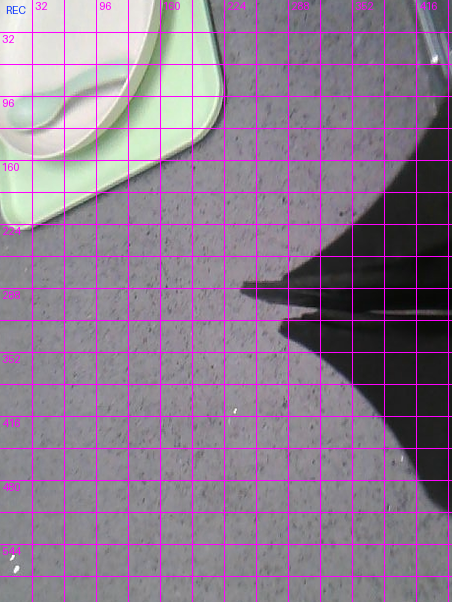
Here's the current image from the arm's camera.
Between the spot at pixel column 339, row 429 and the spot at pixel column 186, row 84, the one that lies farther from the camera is the spot at pixel column 186, row 84.
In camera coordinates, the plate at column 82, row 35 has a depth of 434 mm.
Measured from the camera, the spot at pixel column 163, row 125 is 379 mm away.
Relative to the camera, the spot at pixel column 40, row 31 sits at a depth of 465 mm.
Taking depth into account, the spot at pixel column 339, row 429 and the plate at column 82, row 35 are 400 mm apart.
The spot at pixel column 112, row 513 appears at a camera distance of 408 mm.
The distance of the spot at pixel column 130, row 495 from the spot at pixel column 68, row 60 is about 391 mm.
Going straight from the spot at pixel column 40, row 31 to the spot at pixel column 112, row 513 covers 455 mm.
